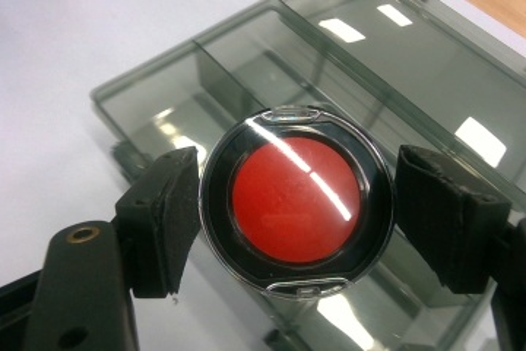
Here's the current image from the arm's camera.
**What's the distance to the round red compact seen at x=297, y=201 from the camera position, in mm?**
87 mm

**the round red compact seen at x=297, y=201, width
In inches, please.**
2.1 in

